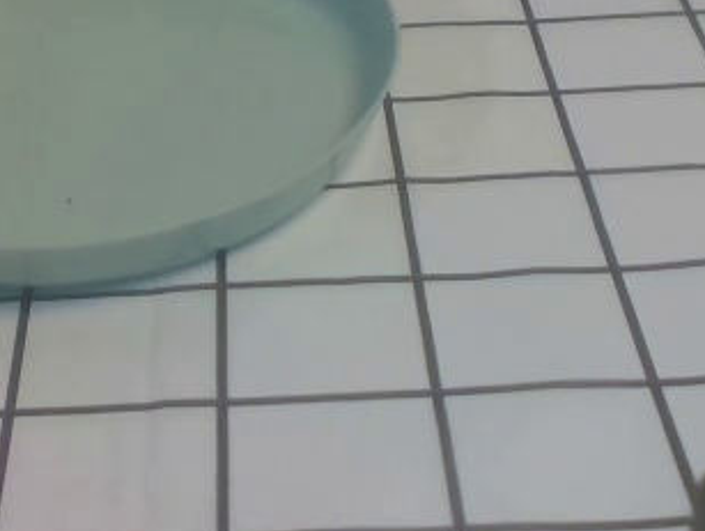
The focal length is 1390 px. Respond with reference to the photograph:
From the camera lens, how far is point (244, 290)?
357 mm

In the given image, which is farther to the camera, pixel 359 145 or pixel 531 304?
pixel 359 145

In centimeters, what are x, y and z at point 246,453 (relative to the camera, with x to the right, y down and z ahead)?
(-2.4, 4.3, 31.4)

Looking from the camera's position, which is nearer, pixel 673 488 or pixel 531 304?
pixel 673 488

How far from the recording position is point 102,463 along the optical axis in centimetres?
31.1

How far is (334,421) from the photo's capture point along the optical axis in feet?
1.057

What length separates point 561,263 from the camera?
36.7 cm

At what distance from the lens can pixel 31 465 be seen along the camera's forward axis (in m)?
0.310

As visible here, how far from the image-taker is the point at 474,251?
1.214ft

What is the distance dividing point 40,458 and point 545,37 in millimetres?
226

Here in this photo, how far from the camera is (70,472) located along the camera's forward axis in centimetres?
30.9

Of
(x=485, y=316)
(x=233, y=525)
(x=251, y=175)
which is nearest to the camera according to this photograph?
(x=233, y=525)

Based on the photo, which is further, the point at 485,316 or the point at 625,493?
the point at 485,316

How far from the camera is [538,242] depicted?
0.374m

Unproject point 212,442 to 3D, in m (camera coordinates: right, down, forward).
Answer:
(-0.032, 0.041, 0.317)

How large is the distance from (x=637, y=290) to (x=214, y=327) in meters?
0.108

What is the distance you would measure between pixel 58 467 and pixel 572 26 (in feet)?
0.773

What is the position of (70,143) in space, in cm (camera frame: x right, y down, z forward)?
(-8.2, -3.5, 40.2)

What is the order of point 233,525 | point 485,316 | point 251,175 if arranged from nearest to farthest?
point 233,525 → point 485,316 → point 251,175

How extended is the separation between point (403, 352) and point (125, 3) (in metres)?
0.183

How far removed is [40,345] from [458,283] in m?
0.107

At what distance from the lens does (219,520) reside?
299 millimetres

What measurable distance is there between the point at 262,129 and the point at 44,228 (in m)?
0.073
